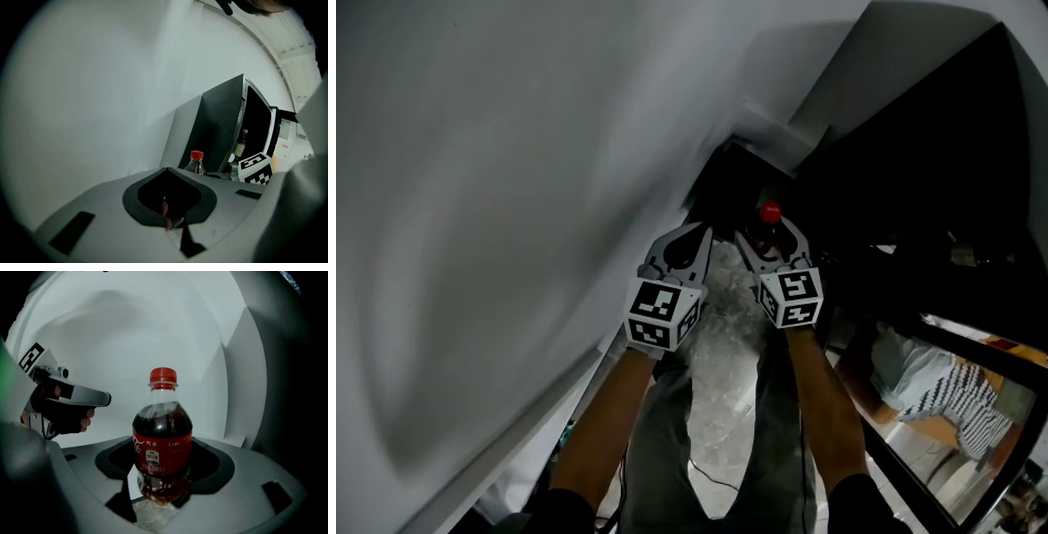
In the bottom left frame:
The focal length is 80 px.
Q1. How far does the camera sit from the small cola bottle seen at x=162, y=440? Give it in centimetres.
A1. ~5.8 centimetres

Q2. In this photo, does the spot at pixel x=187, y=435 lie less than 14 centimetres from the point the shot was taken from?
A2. yes

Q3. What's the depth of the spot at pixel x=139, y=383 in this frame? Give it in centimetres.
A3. ~27.7 centimetres

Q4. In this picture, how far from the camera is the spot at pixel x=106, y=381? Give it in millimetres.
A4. ~231 millimetres

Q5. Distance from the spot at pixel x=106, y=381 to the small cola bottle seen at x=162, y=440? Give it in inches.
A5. ~11.1 inches

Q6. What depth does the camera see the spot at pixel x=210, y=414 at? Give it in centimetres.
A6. ~37.5 centimetres

